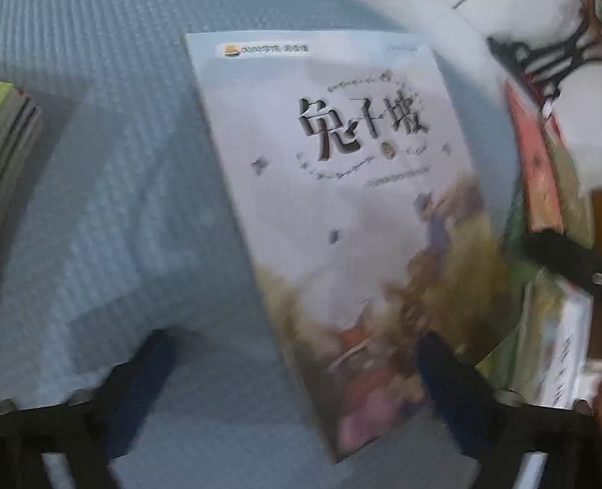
### What's the distance from my viewpoint to the point at (305, 246)?
A: 4 cm
B: 13 cm
C: 7 cm
B

### please estimate depth for the point at (182, 325)
A: 22 cm
B: 42 cm
C: 11 cm
C

### Does the point at (349, 104) appear closer to the camera than the point at (225, 383) in this picture?
A: No
B: Yes
A

### distance from camera to the point at (260, 71)?
A: 21 cm
B: 9 cm
C: 6 cm
D: 13 cm
D

### Say which is more distant from the camera: the point at (86, 146) or the point at (317, 484).
A: the point at (86, 146)
B: the point at (317, 484)
B

